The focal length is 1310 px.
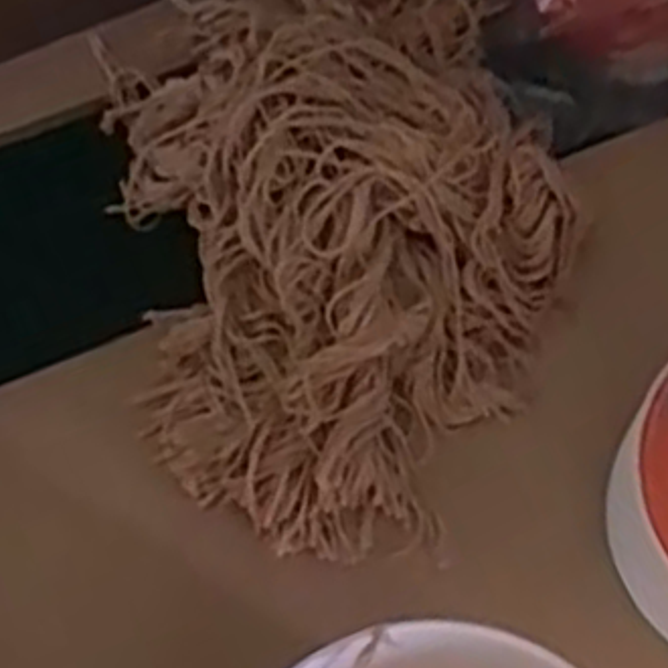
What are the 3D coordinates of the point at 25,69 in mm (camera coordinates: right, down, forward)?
(-170, -144, 742)

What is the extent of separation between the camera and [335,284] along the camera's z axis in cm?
60.7

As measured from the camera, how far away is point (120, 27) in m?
0.750

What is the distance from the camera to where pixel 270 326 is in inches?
24.89

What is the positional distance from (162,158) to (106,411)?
13.0 centimetres

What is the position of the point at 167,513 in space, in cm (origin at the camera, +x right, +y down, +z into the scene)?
(-8.1, 8.7, 63.1)

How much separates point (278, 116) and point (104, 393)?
6.35 inches

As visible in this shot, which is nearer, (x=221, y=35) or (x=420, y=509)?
(x=420, y=509)

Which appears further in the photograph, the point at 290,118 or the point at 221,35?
the point at 221,35

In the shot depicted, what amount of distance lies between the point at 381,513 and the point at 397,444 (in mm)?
35

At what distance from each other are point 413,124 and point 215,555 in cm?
22.4

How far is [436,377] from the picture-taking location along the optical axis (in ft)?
2.113

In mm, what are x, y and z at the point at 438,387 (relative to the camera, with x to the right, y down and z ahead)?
(51, 27, 644)

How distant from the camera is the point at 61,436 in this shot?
0.652 meters

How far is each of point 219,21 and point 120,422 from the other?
224 mm

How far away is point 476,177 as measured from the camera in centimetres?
62.1

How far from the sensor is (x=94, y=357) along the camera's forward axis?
0.664 meters

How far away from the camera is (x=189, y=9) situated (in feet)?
2.450

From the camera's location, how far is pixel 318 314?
615 millimetres

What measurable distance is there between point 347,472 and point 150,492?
0.321 ft
